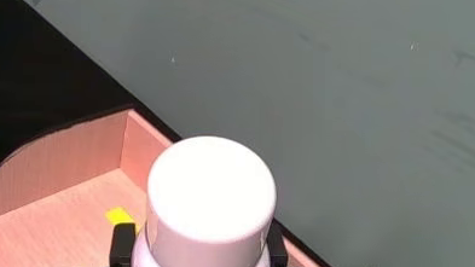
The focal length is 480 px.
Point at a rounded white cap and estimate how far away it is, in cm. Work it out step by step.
Position in the image: (210, 186)
Opposite edges: (148, 209), (272, 214)
Size in the image = √((272 − 148)² + (214 − 209)²) = 124 px
Physical size ≈ 3.1 cm
Distance from the camera = focal length × physical size / size in the image = 480 × 3.1 / 124 = 12.0 cm
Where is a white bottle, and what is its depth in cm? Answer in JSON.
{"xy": [200, 255], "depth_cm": 11.7}
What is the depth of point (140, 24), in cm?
58.9
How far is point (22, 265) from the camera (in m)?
0.281
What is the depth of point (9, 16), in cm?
75.3
